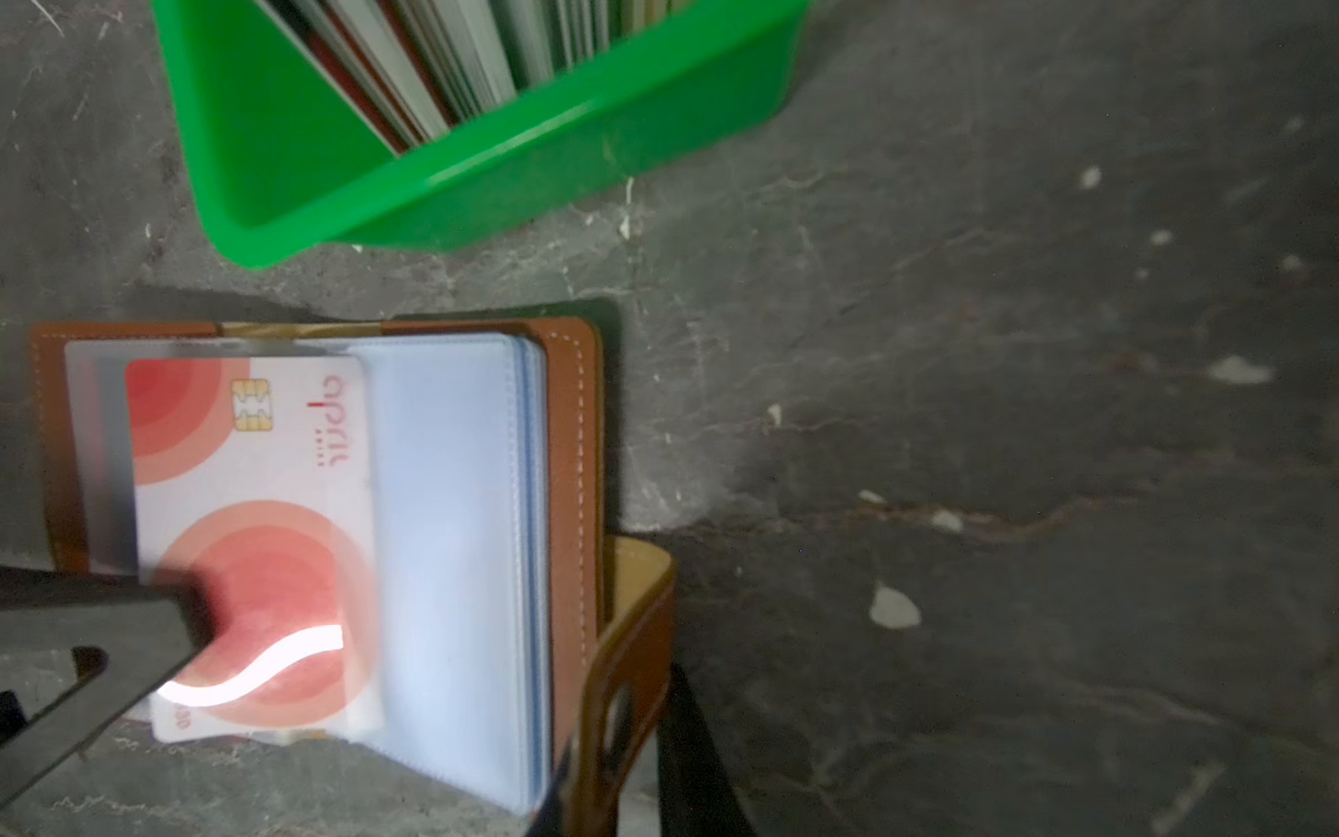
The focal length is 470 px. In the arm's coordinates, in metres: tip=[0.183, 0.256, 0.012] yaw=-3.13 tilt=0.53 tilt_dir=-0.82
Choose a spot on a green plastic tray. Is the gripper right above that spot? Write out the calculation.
Green plastic tray: at (295, 178)
Where the gripper would land: (635, 688)
Gap right in the picture ≈ -0.048 m
Gap up in the picture ≈ 0.089 m
Picture right, in the arm's axes = (cos(yaw), sin(yaw)) = (cos(-3.13), sin(-3.13)) = (-1.000, -0.012)
Picture up, in the arm's axes = (-sin(yaw), cos(yaw)) = (0.012, -1.000)
Move = gap right × picture right + gap up × picture up = -0.048 × (-1.000, -0.012) + 0.089 × (0.012, -1.000) = (0.049, -0.088) m
New position = tip + move = (0.183, 0.256) + (0.049, -0.088) = (0.232, 0.168) m
Distance to move = √(0.049² + (-0.088)²) = 0.101 m
Lined up (within 0.02 m)? 0.101 ≥ 0.02, so no
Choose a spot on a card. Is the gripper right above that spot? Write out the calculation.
Card: at (248, 431)
Where the gripper would land: (635, 688)
Gap right in the picture ≈ -0.090 m
Gap up in the picture ≈ 0.046 m
Picture right, in the arm's axes = (cos(yaw), sin(yaw)) = (cos(-3.13), sin(-3.13)) = (-1.000, -0.012)
Picture up, in the arm's axes = (-sin(yaw), cos(yaw)) = (0.012, -1.000)
Move = gap right × picture right + gap up × picture up = -0.090 × (-1.000, -0.012) + 0.046 × (0.012, -1.000) = (0.091, -0.045) m
New position = tip + move = (0.183, 0.256) + (0.091, -0.045) = (0.274, 0.211) m
Distance to move = √(0.091² + (-0.045)²) = 0.102 m
Lined up (within 0.02 m)? 0.102 ≥ 0.02, so no
